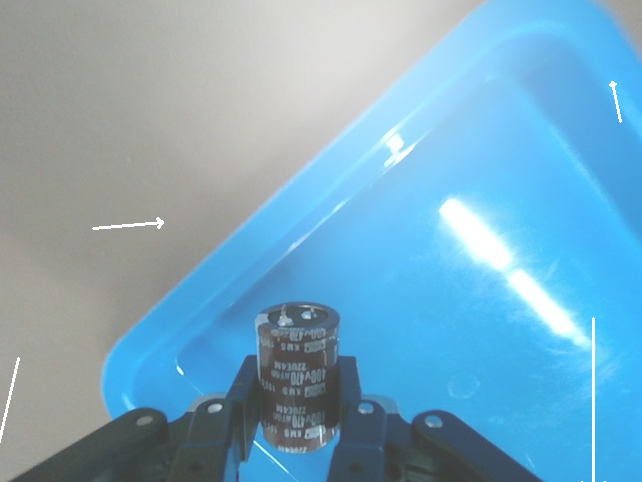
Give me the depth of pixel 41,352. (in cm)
20.9
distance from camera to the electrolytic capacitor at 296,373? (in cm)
12.9
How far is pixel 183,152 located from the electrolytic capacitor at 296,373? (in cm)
11.6
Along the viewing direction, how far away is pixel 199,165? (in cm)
18.3
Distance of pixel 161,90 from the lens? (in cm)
17.5
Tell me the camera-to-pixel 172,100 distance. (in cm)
17.6
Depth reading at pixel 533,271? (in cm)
18.3
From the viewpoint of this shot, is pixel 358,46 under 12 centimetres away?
No
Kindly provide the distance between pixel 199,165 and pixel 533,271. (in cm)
16.6
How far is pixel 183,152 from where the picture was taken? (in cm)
18.1
